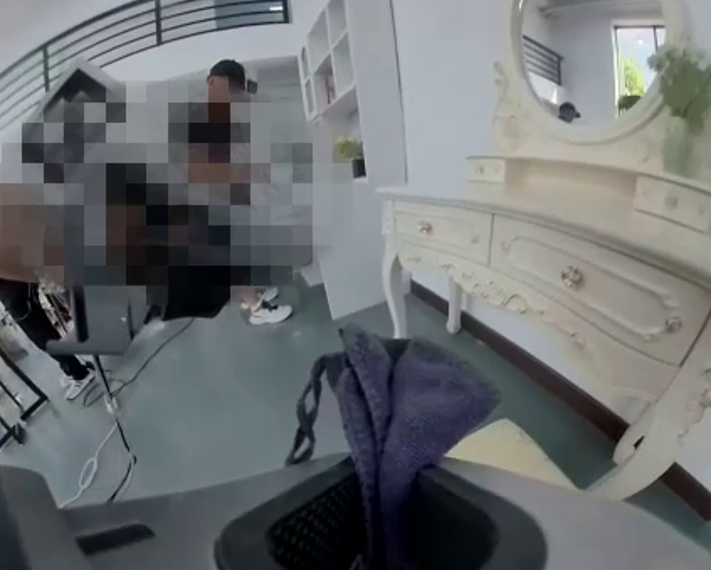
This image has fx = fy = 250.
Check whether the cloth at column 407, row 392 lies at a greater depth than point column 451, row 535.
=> yes
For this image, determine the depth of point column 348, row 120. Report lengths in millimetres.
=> approximately 1715 millimetres
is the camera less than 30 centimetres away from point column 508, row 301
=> no
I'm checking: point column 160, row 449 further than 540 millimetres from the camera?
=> yes
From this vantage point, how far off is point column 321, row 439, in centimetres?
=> approximately 85 centimetres
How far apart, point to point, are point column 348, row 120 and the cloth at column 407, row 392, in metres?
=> approximately 2.04 metres
